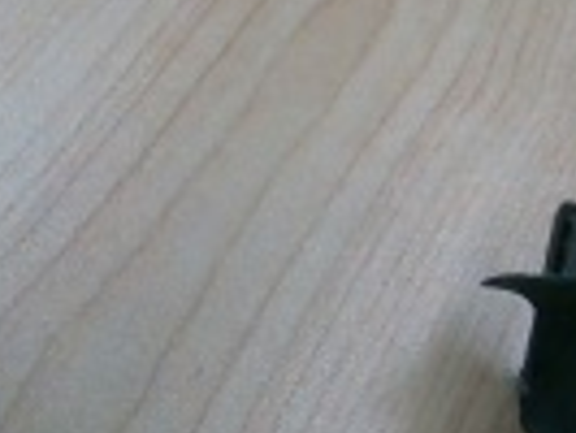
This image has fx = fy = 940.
the surface at 430,28 distance from lens = 0.133 m
the surface at 530,197 distance to camera = 0.124 m
the surface at 391,218 z distance from camera = 0.119 m
depth reading for the surface at 101,331 = 0.105 m
the surface at 456,158 depth from viewpoint = 0.125 m
foreground pick, the surface at 292,84 vs the surface at 153,361 = The surface at 153,361
